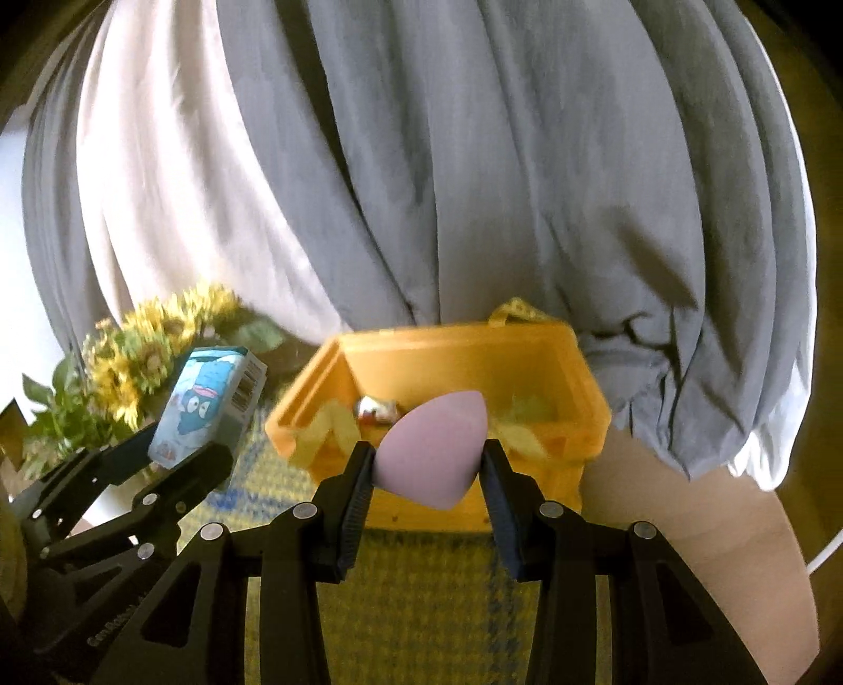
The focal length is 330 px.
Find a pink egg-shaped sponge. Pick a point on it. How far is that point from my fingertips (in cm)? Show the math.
Where the fingertips would meet: pixel (429, 453), depth ≈ 12.9 cm
Pink egg-shaped sponge: pixel (432, 452), depth ≈ 11.3 cm
Forward = object depth - fingertip depth = 11.3 - 12.9 = -1.6 cm
Right of the fingertips ≈ 0.1 cm
Down from the fingertips ≈ -0.5 cm
Distance = sqrt(forward^2 + right^2 + down^2) = sqrt((-1.6)^2 + 0.1^2 + (-0.5)^2) = 1.7 cm
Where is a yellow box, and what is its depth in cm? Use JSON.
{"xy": [580, 380], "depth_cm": 26.8}
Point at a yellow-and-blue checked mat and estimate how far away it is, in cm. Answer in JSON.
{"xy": [412, 606], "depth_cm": 23.4}
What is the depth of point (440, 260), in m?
0.367
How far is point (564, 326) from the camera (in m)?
0.347
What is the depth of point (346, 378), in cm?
40.5
